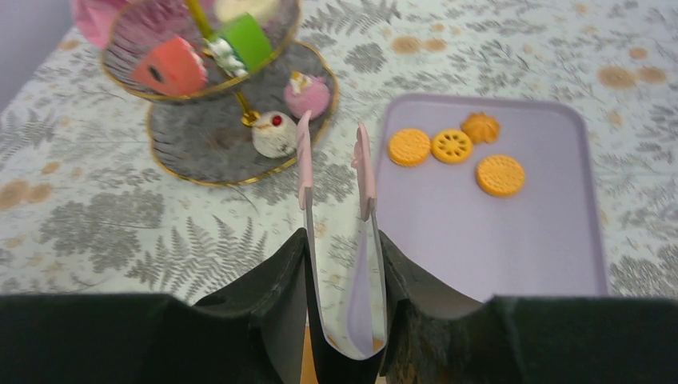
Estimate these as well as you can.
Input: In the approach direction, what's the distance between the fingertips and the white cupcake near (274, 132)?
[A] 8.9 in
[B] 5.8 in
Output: [A]
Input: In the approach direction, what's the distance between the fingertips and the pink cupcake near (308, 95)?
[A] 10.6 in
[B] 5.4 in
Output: [A]
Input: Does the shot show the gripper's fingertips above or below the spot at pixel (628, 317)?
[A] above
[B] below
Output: [A]
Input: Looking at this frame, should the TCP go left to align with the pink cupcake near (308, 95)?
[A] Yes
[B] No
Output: [A]
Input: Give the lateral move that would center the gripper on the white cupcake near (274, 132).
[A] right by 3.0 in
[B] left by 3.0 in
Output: [B]
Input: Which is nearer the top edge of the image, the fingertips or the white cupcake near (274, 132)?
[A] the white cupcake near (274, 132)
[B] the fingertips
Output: [A]
